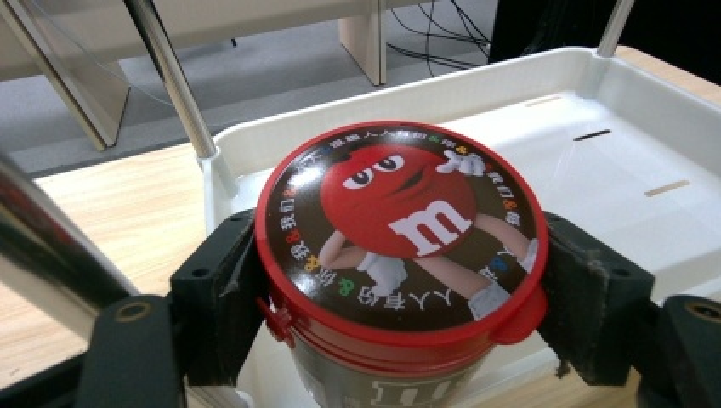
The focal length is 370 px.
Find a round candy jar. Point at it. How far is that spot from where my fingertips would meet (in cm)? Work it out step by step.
Where the fingertips would meet: at (391, 228), depth ≈ 11.4 cm
Round candy jar: at (402, 237), depth ≈ 7.8 cm
Ahead = object depth - fingertip depth = 7.8 - 11.4 = -3.6 cm
Right of the fingertips ≈ -0.1 cm
Down from the fingertips ≈ -0.1 cm
Total distance = sqrt(ahead^2 + right^2 + down^2) = sqrt((-3.6)^2 + (-0.1)^2 + (-0.1)^2) = 3.6 cm
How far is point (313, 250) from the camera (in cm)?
7.6
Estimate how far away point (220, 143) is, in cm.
23.9
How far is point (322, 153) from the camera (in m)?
0.095
